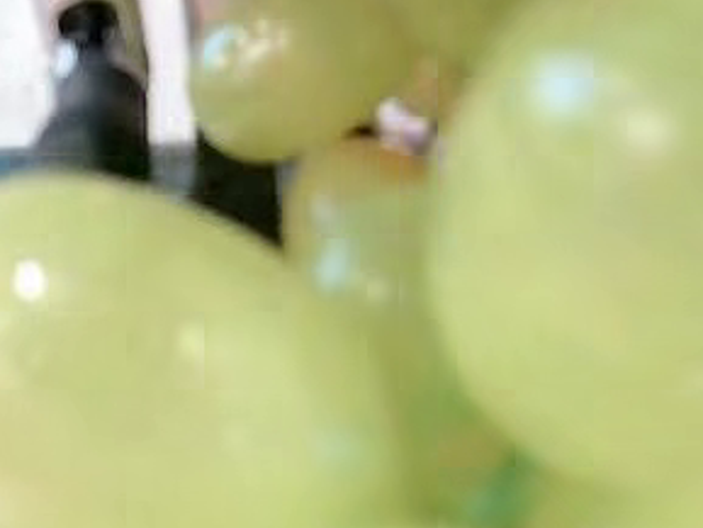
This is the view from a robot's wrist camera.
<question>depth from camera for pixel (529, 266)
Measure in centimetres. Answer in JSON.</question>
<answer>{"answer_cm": 5.9}</answer>
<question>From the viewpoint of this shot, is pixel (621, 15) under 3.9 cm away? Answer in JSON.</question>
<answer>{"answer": false}</answer>
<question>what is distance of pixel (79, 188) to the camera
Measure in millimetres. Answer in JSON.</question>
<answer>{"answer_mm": 67}</answer>
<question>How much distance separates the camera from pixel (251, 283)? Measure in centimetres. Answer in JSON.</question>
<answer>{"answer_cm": 6.4}</answer>
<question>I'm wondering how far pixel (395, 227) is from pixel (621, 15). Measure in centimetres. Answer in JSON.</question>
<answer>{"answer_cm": 3.6}</answer>
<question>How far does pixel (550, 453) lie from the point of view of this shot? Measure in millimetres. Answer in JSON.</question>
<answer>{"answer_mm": 63}</answer>
